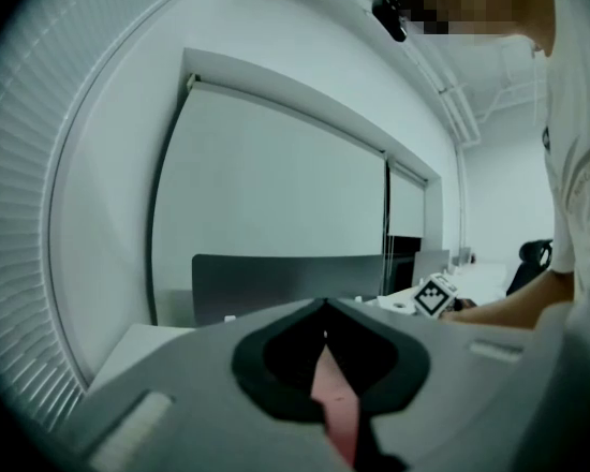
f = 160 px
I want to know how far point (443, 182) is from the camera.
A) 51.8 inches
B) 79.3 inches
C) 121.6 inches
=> A
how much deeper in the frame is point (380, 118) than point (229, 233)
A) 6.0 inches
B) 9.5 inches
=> A
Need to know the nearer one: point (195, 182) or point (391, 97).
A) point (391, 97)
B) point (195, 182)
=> B
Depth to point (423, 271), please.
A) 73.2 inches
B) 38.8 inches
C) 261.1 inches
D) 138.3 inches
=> B
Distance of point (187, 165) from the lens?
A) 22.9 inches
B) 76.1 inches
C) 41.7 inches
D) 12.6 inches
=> A
